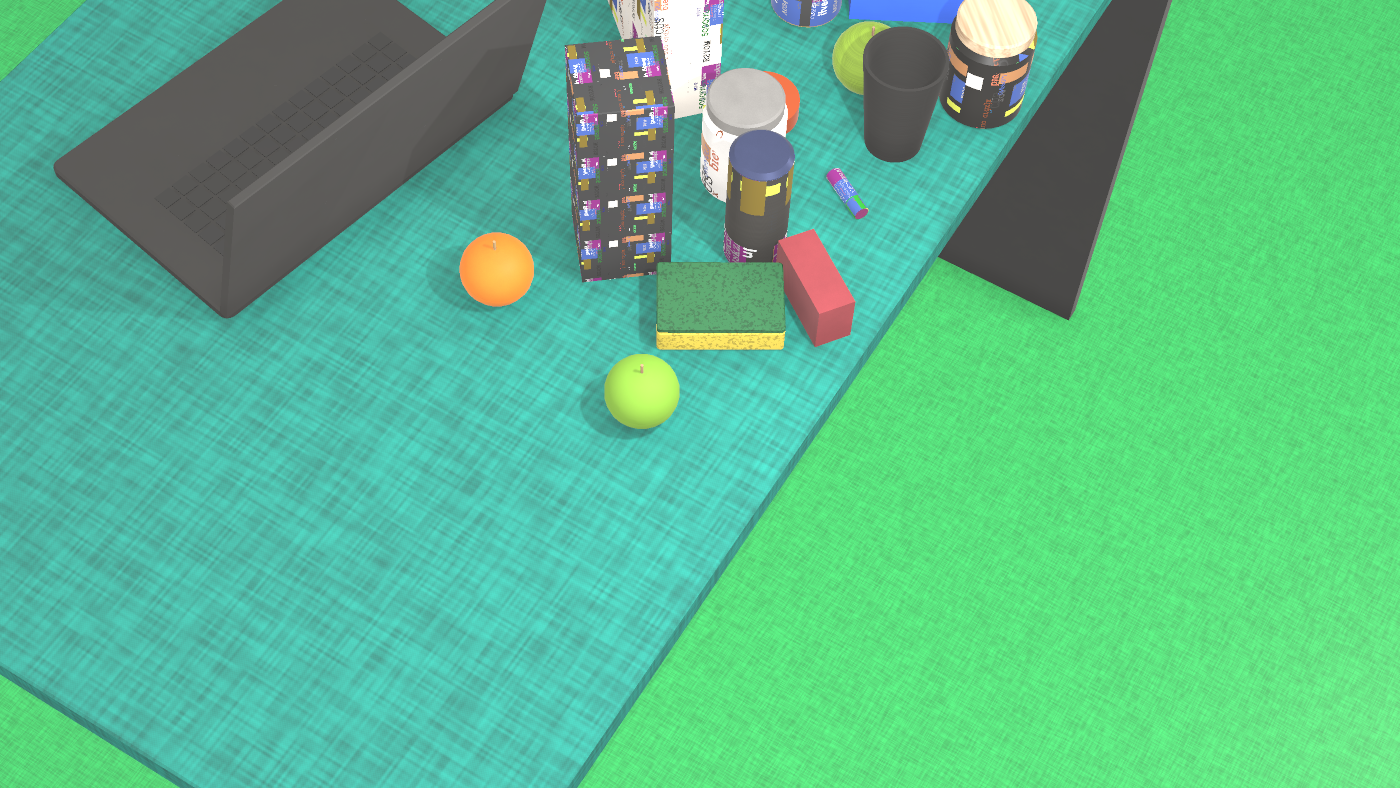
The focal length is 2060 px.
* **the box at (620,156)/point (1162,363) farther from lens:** point (1162,363)
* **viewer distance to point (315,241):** 5.7 feet
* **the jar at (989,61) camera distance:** 5.8 feet
